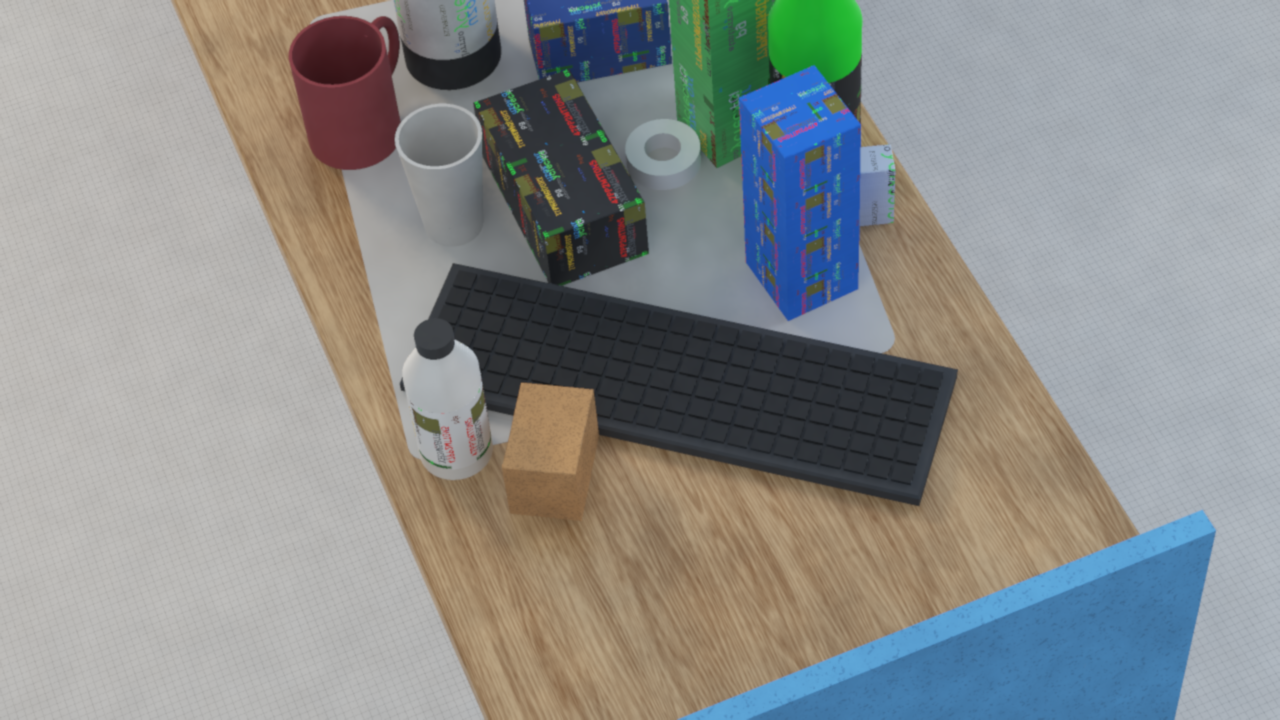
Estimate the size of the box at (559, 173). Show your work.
Real span: about 17.9 cm
Edges: (515, 88), (609, 268)
Span in pixels = sqrt((609 - 515)^2 + (268 - 88)^2) = 203 px
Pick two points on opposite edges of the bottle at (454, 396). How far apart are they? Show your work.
Real span: about 5.8 cm
Edges: (409, 406), (483, 391)
Span in pixels = sqrt((483 - 409)^2 + (406 - 391)^2) = 76 px
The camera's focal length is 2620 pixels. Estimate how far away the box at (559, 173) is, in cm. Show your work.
Distance from the camera = focal length * real span / span in pixels = 2620 * 17.9 / 203 = 231.0 cm
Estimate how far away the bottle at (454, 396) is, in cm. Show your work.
Distance from the camera = focal length * real span / span in pixels = 2620 * 5.8 / 76 = 199.9 cm
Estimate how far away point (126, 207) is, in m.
3.35
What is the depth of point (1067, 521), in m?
2.03
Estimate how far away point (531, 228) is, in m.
2.19
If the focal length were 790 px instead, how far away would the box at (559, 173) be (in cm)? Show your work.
Distance from the camera = focal length * real span / span in pixels = 790 * 17.9 / 203 = 69.7 cm
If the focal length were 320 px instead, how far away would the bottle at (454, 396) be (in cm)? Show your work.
Distance from the camera = focal length * real span / span in pixels = 320 * 5.8 / 76 = 24.4 cm
